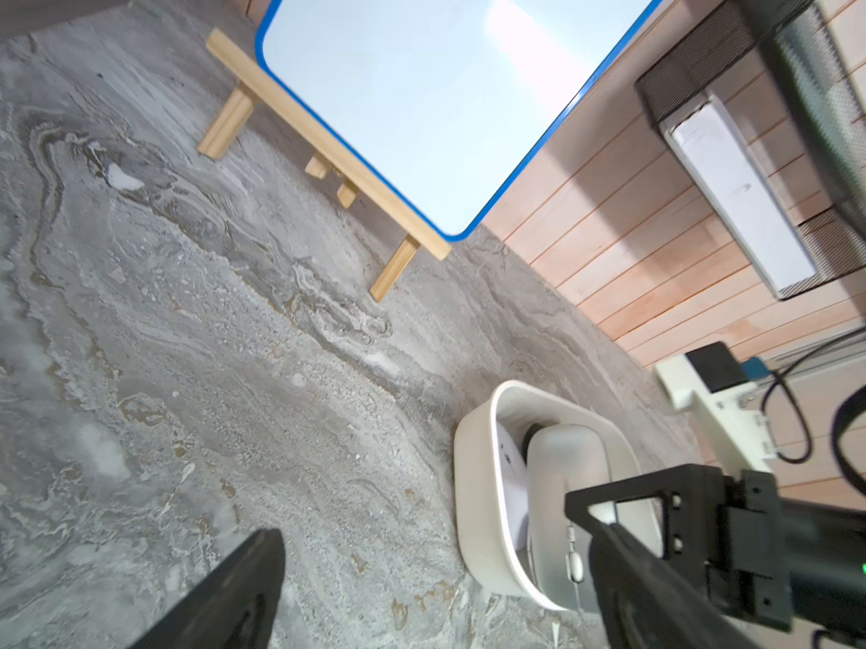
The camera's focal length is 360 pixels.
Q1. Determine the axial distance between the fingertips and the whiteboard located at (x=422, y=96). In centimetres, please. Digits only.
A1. 26.2

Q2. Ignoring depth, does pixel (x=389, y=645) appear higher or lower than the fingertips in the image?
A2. lower

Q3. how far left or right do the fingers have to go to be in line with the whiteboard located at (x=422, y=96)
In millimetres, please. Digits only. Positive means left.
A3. 11

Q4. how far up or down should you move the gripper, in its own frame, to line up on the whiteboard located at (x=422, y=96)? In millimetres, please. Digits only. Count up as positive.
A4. 113

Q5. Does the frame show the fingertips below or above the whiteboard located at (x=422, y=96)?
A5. below

